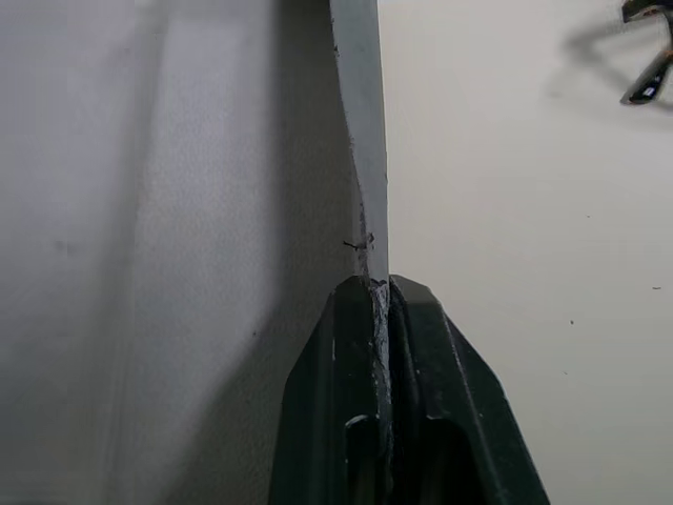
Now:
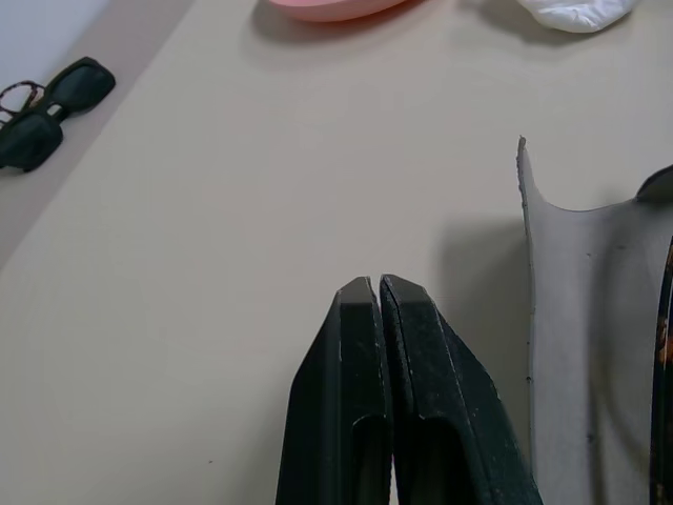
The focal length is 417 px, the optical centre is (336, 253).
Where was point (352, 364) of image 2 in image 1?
on the gripper
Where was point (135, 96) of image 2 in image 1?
out of view
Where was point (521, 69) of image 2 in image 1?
out of view
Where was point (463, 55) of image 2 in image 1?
out of view
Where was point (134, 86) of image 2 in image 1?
out of view
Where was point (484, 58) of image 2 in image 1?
out of view
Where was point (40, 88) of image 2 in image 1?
out of view
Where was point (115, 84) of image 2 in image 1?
out of view
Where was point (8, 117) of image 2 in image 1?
out of view
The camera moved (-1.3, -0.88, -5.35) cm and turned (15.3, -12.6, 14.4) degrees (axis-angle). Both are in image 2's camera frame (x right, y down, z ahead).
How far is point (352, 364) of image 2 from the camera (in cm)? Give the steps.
Same point in image 1: it moves with the camera, so can't triangulate
Depth by eye ≈ 6.5 cm
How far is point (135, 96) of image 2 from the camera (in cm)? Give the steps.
Same point in image 1: out of view, so can't triangulate
Depth by eye ≈ 38.3 cm
